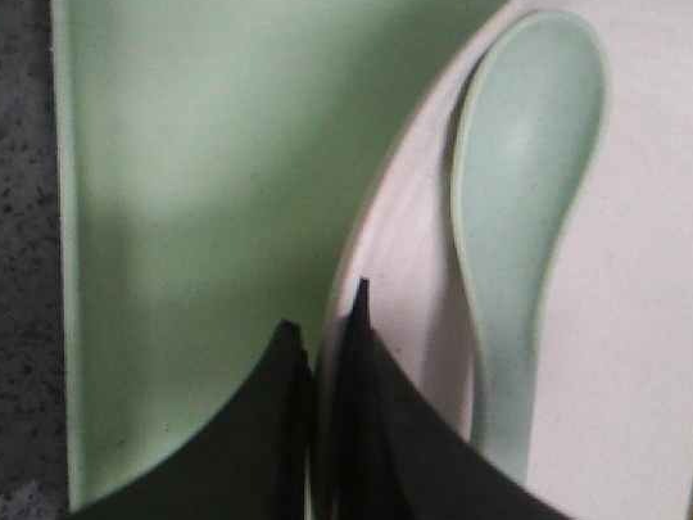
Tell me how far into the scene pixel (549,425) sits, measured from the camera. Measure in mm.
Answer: It's about 180 millimetres away.
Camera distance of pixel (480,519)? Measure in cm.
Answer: 6.6 centimetres from the camera.
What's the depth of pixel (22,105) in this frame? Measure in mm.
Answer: I'd say 142 millimetres.
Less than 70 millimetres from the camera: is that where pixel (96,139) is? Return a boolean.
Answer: False
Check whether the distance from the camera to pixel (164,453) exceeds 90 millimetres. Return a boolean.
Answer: True
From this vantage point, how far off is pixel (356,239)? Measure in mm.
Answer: The depth is 127 millimetres.
